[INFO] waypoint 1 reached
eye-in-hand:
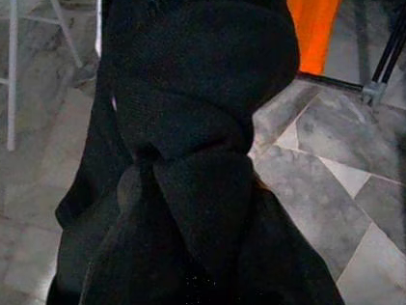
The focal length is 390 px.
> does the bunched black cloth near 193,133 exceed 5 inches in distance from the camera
no
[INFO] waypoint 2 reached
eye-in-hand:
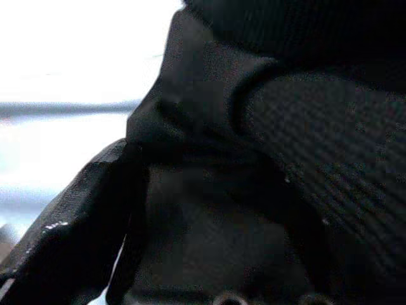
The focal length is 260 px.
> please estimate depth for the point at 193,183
roughly 3.5 inches
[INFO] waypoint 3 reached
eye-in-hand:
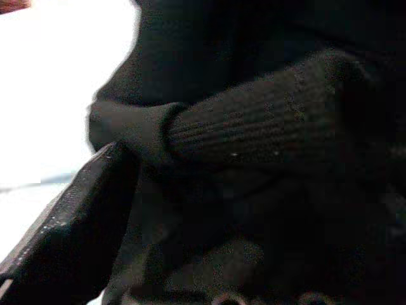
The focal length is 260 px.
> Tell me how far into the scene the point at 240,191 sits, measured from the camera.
roughly 3.5 inches
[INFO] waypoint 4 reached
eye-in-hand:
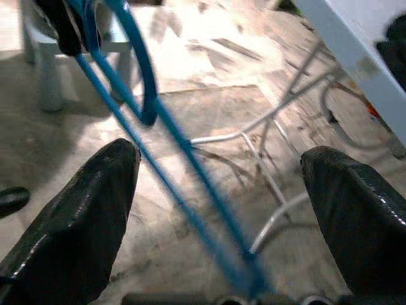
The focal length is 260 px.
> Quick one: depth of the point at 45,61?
roughly 29.6 inches
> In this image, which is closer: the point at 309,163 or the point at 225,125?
the point at 309,163
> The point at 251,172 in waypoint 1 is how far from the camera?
roughly 2.9 inches
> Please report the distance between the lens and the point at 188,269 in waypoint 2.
roughly 3.0 inches
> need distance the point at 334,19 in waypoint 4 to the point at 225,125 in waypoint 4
roughly 30.9 inches
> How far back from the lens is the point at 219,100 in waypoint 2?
roughly 2.5 inches
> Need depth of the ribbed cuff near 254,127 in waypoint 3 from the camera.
roughly 2.1 inches
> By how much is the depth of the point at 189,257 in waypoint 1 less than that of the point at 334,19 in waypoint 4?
13.1 inches
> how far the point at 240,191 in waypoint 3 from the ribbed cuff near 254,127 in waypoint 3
roughly 1.6 inches
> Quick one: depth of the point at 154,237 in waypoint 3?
roughly 3.7 inches
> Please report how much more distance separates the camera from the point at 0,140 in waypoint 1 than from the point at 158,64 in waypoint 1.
roughly 37.6 inches
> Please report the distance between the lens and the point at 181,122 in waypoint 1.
roughly 2.8 inches
